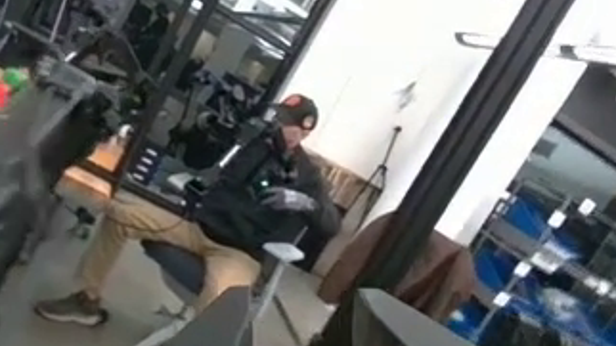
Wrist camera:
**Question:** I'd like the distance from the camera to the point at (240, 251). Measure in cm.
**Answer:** 238

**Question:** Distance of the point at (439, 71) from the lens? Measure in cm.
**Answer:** 477

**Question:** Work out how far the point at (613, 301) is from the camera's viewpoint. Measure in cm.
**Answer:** 504

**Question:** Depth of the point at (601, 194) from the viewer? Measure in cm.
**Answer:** 502

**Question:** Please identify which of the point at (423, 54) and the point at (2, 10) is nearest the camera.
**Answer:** point at (2, 10)

